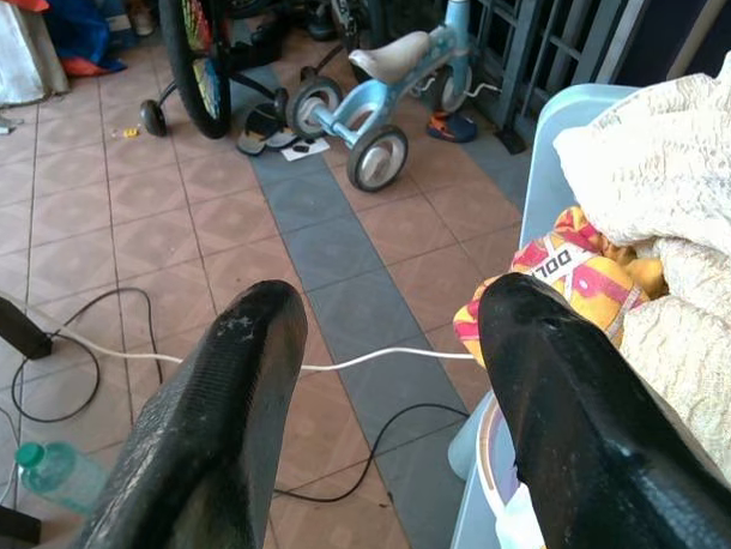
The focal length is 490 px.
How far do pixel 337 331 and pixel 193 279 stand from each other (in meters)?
0.36

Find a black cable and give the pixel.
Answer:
(373,452)

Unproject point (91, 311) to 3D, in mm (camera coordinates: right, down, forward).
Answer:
(-597, 80, 1056)

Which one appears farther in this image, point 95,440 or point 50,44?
point 50,44

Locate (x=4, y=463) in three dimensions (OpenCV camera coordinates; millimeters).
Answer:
(-647, 338, 865)

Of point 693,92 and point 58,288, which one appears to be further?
point 58,288

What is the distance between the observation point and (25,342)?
3.131 ft

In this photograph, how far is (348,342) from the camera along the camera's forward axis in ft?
3.29

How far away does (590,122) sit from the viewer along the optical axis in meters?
0.38

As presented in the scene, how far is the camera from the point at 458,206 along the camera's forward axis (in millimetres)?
1217

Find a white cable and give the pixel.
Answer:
(390, 350)

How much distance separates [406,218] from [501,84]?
1.552 ft

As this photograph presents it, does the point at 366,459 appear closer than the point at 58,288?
Yes

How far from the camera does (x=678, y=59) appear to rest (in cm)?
122.1

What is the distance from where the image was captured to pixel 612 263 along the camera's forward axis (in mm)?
221

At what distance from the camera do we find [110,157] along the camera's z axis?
4.461 feet

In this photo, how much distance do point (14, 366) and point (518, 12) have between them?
4.525ft

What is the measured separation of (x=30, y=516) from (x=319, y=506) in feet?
1.52

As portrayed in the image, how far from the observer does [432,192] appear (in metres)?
1.25
